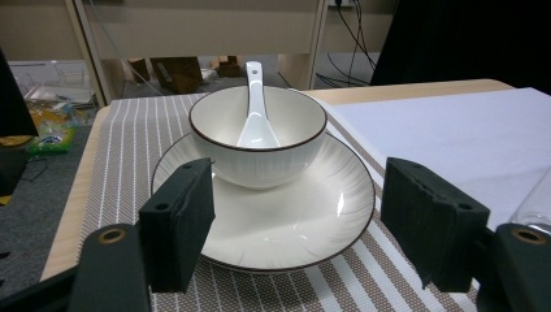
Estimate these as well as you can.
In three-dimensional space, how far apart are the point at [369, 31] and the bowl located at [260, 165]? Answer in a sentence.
The distance separating the point at [369, 31] and the bowl located at [260, 165] is roughly 71.3 in.

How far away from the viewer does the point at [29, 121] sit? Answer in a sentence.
The distance between the camera and the point at [29, 121] comes out to 43.0 in.

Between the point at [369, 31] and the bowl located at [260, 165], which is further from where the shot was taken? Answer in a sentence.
Of the bowl located at [260, 165] and the point at [369, 31], the one farther from the camera is the point at [369, 31].

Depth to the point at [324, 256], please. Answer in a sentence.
Looking through the camera, the point at [324, 256] is about 7.3 in away.

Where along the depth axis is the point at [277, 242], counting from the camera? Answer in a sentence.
The camera depth at the point at [277, 242] is 8.4 in.

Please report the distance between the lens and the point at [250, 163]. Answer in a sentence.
In this image, the depth of the point at [250, 163] is roughly 7.8 in.

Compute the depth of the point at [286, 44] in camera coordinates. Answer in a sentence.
Measured from the camera, the point at [286, 44] is 65.5 in away.

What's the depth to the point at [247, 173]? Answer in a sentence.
In camera coordinates, the point at [247, 173] has a depth of 8.2 in.

